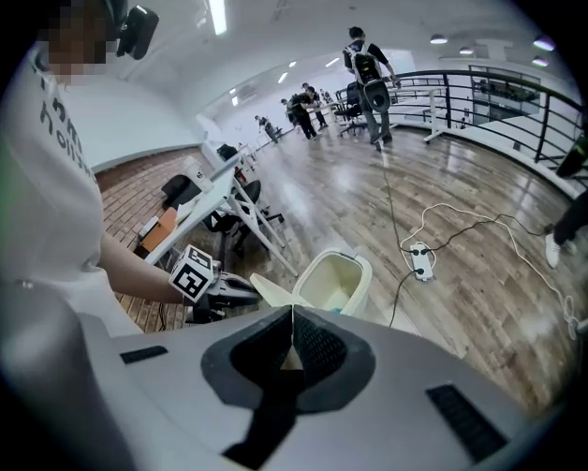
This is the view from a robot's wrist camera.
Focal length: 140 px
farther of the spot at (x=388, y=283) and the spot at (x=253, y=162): The spot at (x=253, y=162).
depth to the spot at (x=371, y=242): 3.0 feet.
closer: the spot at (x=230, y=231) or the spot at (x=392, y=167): The spot at (x=392, y=167).
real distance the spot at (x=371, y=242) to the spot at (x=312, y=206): 2.5 feet.
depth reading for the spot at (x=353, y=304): 1.3 feet.
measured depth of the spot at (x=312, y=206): 4.9 feet.
